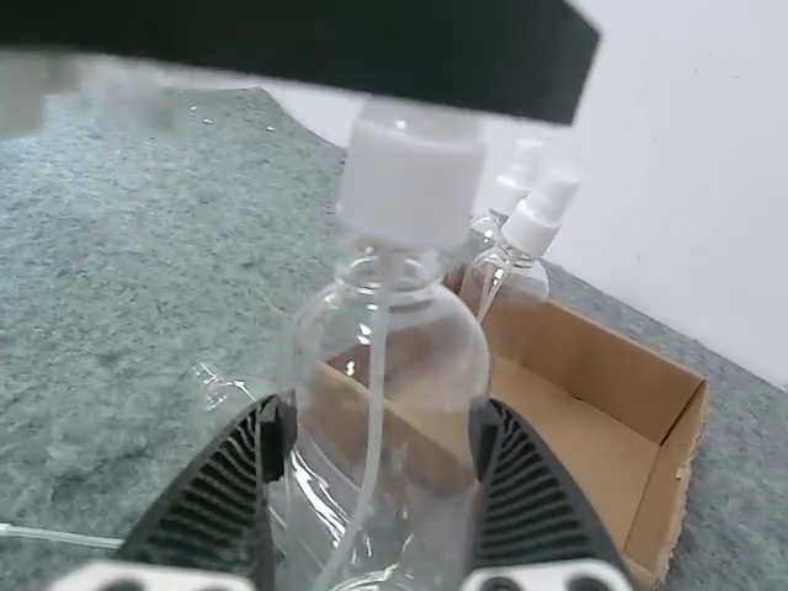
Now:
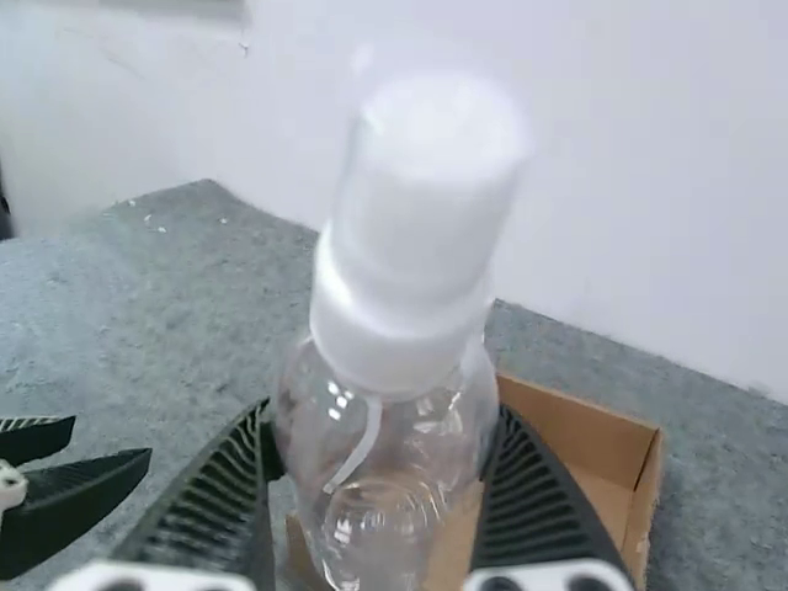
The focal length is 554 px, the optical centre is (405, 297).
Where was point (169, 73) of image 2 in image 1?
out of view
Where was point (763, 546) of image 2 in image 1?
[786, 523]
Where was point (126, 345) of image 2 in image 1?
[155, 206]
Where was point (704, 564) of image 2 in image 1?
[727, 528]
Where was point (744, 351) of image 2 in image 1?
[784, 349]
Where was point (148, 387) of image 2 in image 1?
[172, 245]
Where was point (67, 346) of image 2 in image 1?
[94, 193]
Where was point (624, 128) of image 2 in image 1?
[714, 91]
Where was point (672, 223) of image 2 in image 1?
[741, 201]
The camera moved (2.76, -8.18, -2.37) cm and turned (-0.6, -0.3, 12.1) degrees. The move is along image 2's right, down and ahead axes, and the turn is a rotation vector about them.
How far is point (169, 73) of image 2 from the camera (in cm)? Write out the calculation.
Same point in image 1: out of view, so can't triangulate
Depth ~ 78.6 cm
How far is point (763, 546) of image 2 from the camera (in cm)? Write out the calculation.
Same point in image 1: (786, 523)
Lens distortion: small
Corrected for the turn = (786, 523) rotated by (0.6, 0.3, -12.1) degrees = (827, 432)
Shift in y = 432 - 546 = -114 px
Pixels from centre = 432 - 297 = 135 px
Depth = (focal length * move down - pixels from centre * move ahead) / shift = (554 * (-8.18) - 135 * (-2.37)) / (-114) = (-4531.72 - (-319.95)) / (-114) = -4211.77 / (-114) = 36.9 cm
